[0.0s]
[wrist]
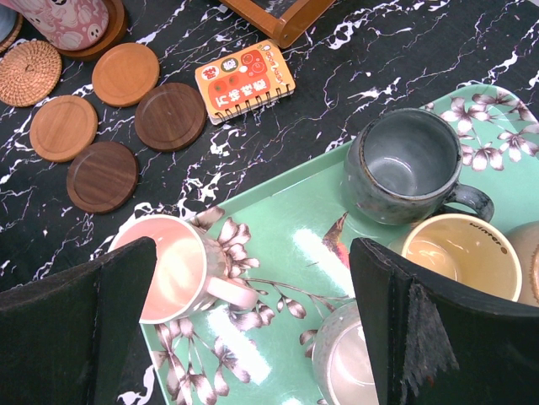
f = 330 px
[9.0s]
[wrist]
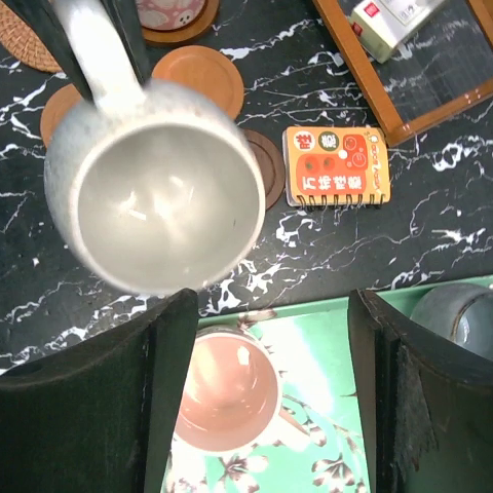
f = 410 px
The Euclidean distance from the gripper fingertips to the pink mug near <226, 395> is 25.9 centimeters.
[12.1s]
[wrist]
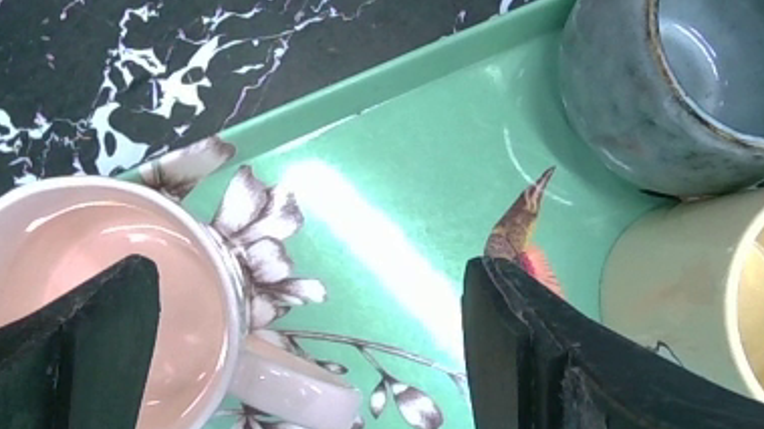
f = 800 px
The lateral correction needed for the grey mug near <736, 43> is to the right.
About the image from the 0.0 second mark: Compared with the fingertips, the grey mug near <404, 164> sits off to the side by 15.1 centimeters to the right.
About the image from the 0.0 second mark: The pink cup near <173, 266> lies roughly 22.9 centimeters from the fingertips.
